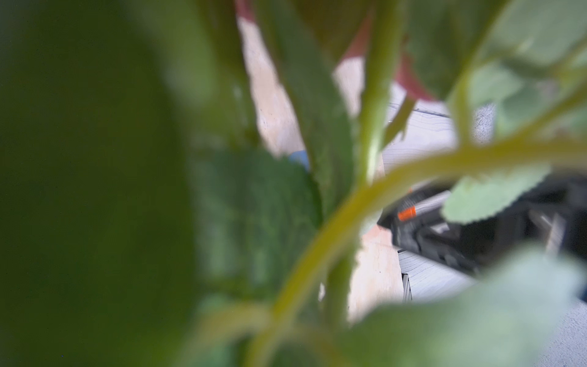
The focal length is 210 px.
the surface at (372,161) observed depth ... 7.6 cm
